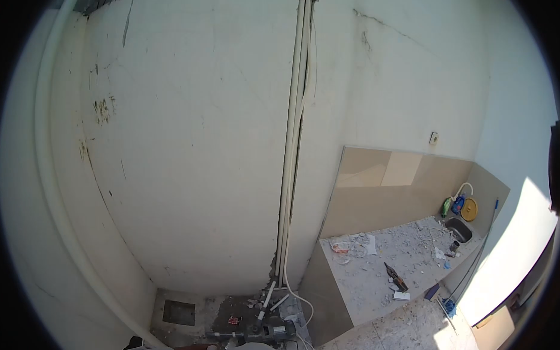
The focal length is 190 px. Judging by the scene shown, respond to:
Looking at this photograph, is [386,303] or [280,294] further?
[280,294]

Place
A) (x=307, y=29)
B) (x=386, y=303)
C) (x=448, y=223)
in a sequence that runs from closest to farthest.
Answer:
(x=307, y=29)
(x=386, y=303)
(x=448, y=223)

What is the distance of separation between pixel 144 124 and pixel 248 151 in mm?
481

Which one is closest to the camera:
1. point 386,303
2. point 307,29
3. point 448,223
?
point 307,29

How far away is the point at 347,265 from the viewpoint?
874 mm

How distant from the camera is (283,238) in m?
1.045

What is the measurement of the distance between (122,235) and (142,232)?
239 millimetres

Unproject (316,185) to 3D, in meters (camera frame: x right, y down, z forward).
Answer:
(0.171, 0.050, 0.870)

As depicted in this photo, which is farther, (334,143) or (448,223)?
(448,223)

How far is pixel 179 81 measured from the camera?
560 millimetres

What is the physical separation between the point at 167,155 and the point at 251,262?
0.848 meters

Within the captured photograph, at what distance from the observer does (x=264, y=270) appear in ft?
3.873

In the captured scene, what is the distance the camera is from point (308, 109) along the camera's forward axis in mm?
697

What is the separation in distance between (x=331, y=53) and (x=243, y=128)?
463 millimetres

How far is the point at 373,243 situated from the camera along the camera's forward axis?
3.305 feet

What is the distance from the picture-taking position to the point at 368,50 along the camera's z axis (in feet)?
1.936

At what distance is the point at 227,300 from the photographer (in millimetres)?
1294

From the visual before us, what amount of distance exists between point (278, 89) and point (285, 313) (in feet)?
5.172

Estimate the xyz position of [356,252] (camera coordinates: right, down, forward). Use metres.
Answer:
(0.448, 0.457, 0.954)

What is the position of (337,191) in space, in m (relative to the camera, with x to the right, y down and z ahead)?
(0.471, 0.134, 1.460)

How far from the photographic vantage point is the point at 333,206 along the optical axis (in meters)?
1.415

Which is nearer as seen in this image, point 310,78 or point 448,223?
point 310,78

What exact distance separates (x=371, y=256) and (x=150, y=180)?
127.1 cm
